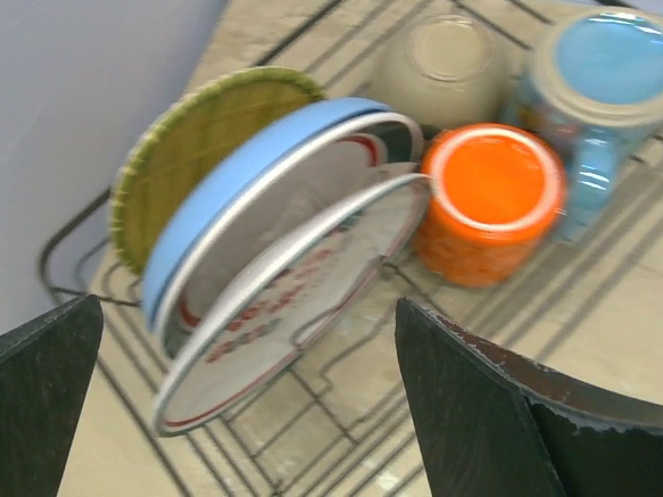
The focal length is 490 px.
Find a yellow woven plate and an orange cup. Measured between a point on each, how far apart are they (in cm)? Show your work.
Yellow woven plate: pixel (215, 118), depth ≈ 29.1 cm
Orange cup: pixel (492, 167), depth ≈ 29.8 cm
Offset in the image plane ≈ 17.0 cm
Depth offset = 29.8 - 29.1 = 0.7 cm
Total distance = √(offset in the image plane² + depth offset²) = √(17.0² + 0.7²) = 17.0 cm
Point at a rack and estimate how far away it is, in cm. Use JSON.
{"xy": [315, 439], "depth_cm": 36.6}
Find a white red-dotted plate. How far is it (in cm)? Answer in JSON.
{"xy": [289, 295], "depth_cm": 28.4}
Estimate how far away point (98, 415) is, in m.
0.401
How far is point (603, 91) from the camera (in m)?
0.270
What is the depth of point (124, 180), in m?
0.271
